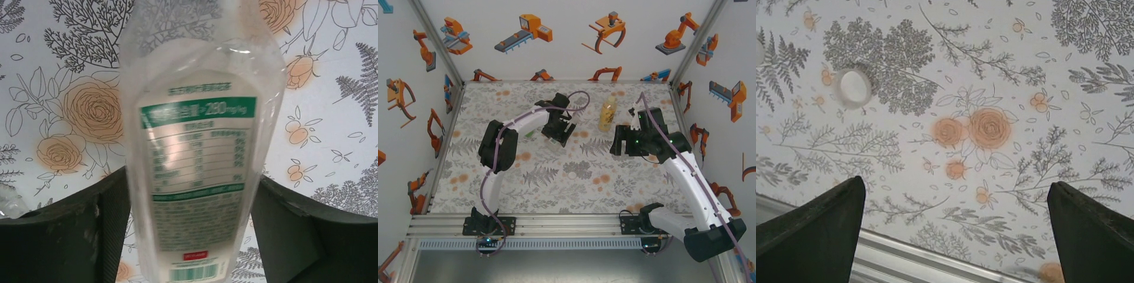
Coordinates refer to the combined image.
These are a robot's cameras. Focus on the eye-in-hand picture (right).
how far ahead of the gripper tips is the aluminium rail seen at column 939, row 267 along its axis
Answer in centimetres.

7.0 cm.

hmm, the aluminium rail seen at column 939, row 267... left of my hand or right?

Left.

